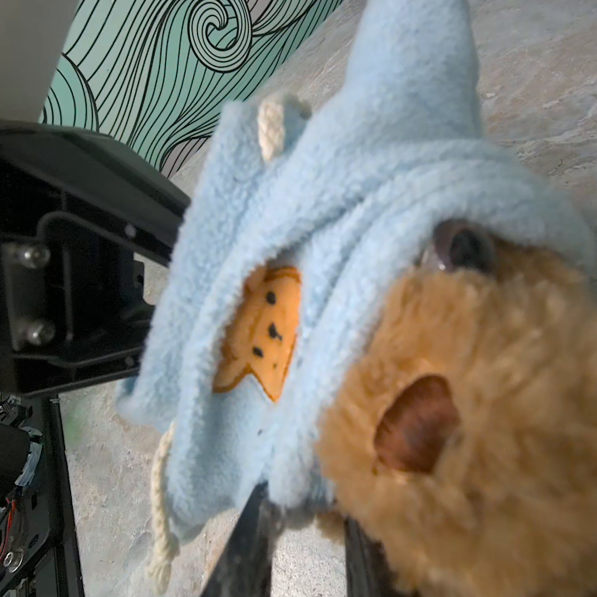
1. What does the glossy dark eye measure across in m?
Roughly 0.011m.
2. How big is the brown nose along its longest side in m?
Roughly 0.018m.
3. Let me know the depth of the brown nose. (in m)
Roughly 0.062m.
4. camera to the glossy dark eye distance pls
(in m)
Roughly 0.064m.
